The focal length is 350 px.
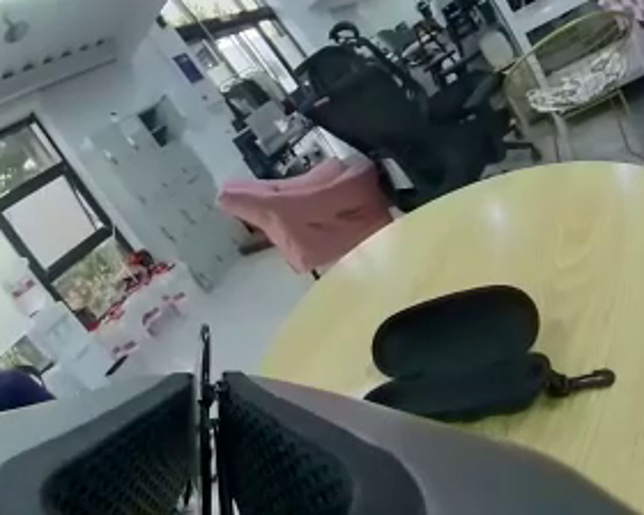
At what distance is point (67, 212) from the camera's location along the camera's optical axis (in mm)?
2772

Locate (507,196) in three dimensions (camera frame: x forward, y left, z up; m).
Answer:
(0.532, -0.285, 0.084)

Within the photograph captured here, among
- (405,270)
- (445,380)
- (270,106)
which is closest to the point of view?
(445,380)

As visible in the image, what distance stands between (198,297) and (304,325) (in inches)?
106.98

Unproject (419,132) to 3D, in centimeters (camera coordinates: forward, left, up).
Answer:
(124.8, -36.9, 43.8)

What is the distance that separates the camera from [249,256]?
3.426 metres

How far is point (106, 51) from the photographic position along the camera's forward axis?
2.909 meters

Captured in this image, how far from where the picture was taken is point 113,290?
9.905 feet

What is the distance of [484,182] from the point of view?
59.8 centimetres

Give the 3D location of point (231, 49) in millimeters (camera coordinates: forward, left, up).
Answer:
(4977, 1335, 3439)

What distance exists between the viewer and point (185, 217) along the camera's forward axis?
3042 mm

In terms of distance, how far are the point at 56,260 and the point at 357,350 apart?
3.290 metres

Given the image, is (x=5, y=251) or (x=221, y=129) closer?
(x=5, y=251)

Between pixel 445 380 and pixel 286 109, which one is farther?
pixel 286 109

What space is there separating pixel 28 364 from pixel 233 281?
204.3 cm

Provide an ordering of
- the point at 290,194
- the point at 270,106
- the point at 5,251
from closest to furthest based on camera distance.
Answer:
1. the point at 290,194
2. the point at 5,251
3. the point at 270,106

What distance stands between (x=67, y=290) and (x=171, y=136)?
6.034 feet

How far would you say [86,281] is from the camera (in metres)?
2.839

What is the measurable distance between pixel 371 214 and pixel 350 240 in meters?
0.151

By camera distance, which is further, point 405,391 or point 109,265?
point 109,265

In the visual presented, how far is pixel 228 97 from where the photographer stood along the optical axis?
4.315 metres

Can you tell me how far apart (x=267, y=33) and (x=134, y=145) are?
14.848ft

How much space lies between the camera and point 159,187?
2.873m
